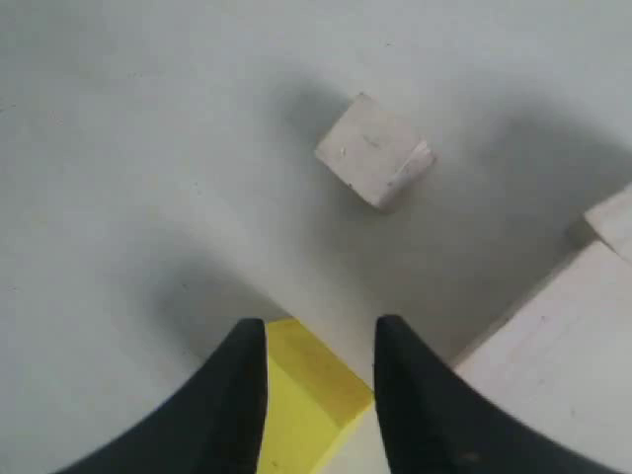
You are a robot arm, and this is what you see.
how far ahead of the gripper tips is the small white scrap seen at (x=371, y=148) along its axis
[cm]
12.8cm
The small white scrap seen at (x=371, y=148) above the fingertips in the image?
yes
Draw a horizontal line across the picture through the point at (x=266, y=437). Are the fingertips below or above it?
above
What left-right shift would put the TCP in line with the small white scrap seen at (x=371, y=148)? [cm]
right by 2.7cm
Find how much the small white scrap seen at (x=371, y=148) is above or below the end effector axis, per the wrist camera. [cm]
up by 2.4cm
